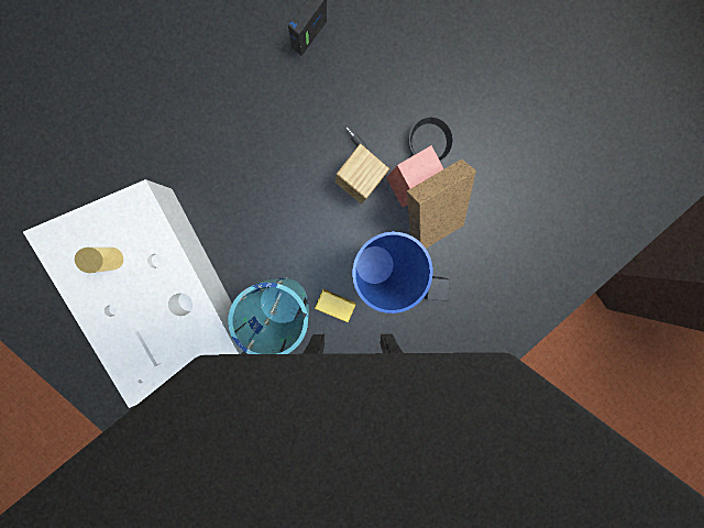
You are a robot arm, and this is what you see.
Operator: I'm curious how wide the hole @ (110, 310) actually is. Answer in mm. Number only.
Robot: 13
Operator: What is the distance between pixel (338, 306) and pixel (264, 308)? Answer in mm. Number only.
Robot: 98
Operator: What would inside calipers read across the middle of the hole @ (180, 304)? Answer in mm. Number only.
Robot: 26
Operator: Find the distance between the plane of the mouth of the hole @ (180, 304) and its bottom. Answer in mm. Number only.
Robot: 21
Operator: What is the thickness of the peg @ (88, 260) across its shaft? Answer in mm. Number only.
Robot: 25
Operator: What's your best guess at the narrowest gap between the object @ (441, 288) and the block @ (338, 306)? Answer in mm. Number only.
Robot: 92
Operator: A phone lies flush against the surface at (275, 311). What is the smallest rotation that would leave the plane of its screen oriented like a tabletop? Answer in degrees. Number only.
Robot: 0
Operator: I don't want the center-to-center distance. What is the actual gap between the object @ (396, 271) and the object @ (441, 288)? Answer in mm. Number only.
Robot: 36
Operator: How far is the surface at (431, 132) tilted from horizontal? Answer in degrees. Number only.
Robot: 0
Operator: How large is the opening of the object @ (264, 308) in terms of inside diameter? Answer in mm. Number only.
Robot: 69
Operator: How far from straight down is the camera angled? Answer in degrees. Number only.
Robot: 7
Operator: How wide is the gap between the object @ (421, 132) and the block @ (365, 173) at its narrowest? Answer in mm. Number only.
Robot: 49
